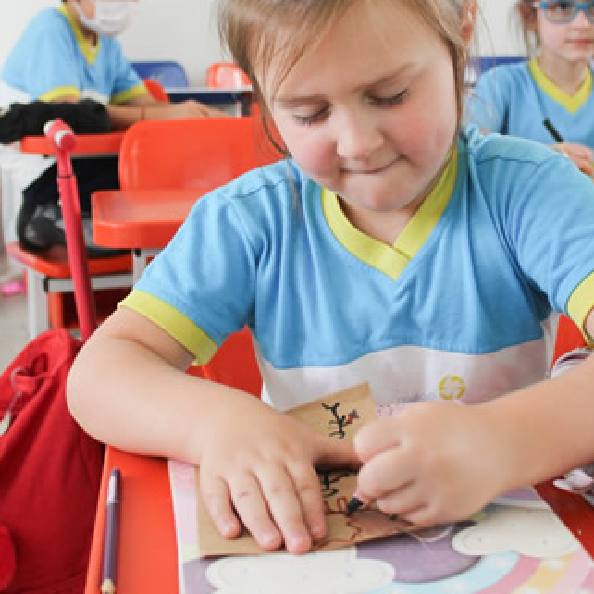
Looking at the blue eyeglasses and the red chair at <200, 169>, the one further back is the blue eyeglasses.
